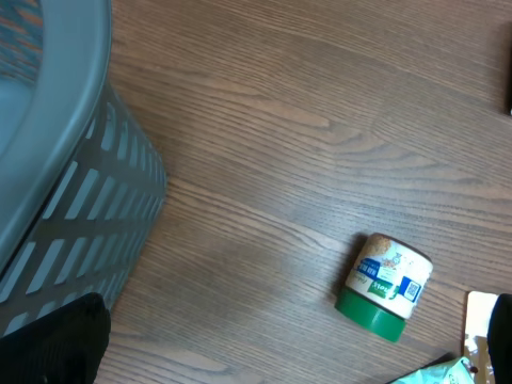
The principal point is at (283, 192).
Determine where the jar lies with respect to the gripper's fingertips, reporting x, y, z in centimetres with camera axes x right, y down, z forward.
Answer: 8.7, 5.7, 21.1
